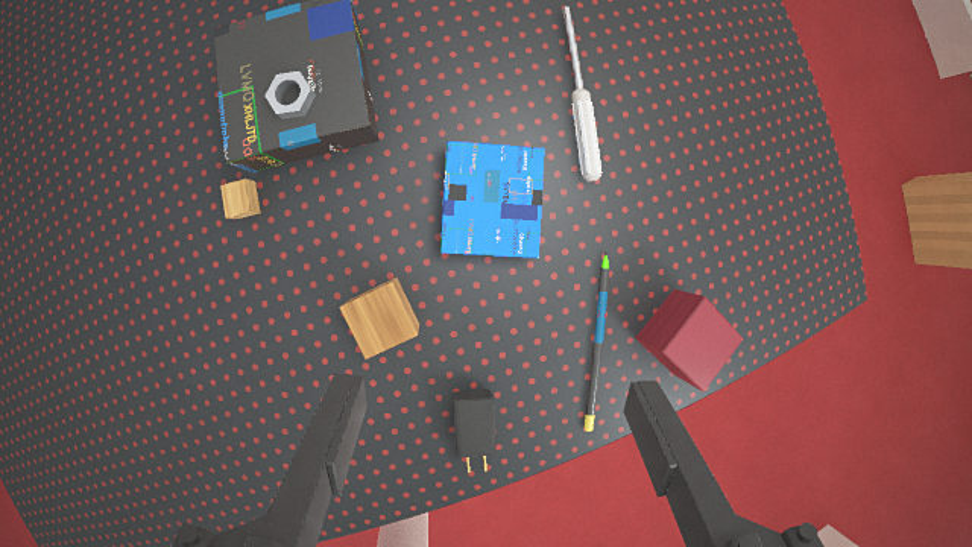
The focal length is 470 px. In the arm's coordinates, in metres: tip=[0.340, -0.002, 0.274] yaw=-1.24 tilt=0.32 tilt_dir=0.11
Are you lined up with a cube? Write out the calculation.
Cube: at (380, 318)
Going straight down, the gripper lands at: (459, 297)
Error right in the picture ≈ -0.053 m
Error up in the picture ≈ -0.009 m
Picture right, in the arm's axes = (cos(yaw), sin(yaw)) = (cos(-1.24), sin(-1.24)) = (0.325, -0.946)
Picture up, in the arm's axes = (-sin(yaw), cos(yaw)) = (0.946, 0.325)
Move = error right * picture right + error up * picture up = -0.053 * (0.325, -0.946) + (-0.009) * (0.946, 0.325) = (-0.026, 0.047) m
New position = tip + move = (0.340, -0.002) + (-0.026, 0.047) = (0.314, 0.045) m
Distance to move = sqrt((-0.026)^2 + 0.047^2) = 0.054 m
Lined up (within 0.02 m)? 0.054 >= 0.02, so no
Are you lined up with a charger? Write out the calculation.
Charger: at (474, 424)
Going straight down, the gripper lands at: (459, 297)
Error right in the picture ≈ 0.011 m
Error up in the picture ≈ -0.088 m
Picture right, in the arm's axes = (cos(yaw), sin(yaw)) = (cos(-1.24), sin(-1.24)) = (0.325, -0.946)
Picture up, in the arm's axes = (-sin(yaw), cos(yaw)) = (0.946, 0.325)
Move = error right * picture right + error up * picture up = 0.011 * (0.325, -0.946) + (-0.088) * (0.946, 0.325) = (-0.080, -0.039) m
New position = tip + move = (0.340, -0.002) + (-0.080, -0.039) = (0.260, -0.041) m
Distance to move = sqrt((-0.080)^2 + (-0.039)^2) = 0.089 m
Lined up (within 0.02 m)? 0.089 >= 0.02, so no
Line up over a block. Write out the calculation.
Block: at (690, 338)
Going straight down, the gripper lands at: (459, 297)
Error right in the picture ≈ 0.158 m
Error up in the picture ≈ -0.019 m
Picture right, in the arm's axes = (cos(yaw), sin(yaw)) = (cos(-1.24), sin(-1.24)) = (0.325, -0.946)
Picture up, in the arm's axes = (-sin(yaw), cos(yaw)) = (0.946, 0.325)
Move = error right * picture right + error up * picture up = 0.158 * (0.325, -0.946) + (-0.019) * (0.946, 0.325) = (0.033, -0.156) m
New position = tip + move = (0.340, -0.002) + (0.033, -0.156) = (0.373, -0.158) m
Distance to move = sqrt(0.033^2 + (-0.156)^2) = 0.159 m
Lined up before moving (within 0.02 m)? 0.159 >= 0.02, so no
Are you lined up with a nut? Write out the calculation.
Nut: at (280, 90)
Going straight down, the gripper lands at: (459, 297)
Error right in the picture ≈ -0.119 m
Error up in the picture ≈ 0.133 m
Picture right, in the arm's axes = (cos(yaw), sin(yaw)) = (cos(-1.24), sin(-1.24)) = (0.325, -0.946)
Picture up, in the arm's axes = (-sin(yaw), cos(yaw)) = (0.946, 0.325)
Move = error right * picture right + error up * picture up = -0.119 * (0.325, -0.946) + 0.133 * (0.946, 0.325) = (0.087, 0.156) m
New position = tip + move = (0.340, -0.002) + (0.087, 0.156) = (0.427, 0.154) m
Distance to move = sqrt(0.087^2 + 0.156^2) = 0.179 m
Lined up (within 0.02 m)? 0.179 >= 0.02, so no
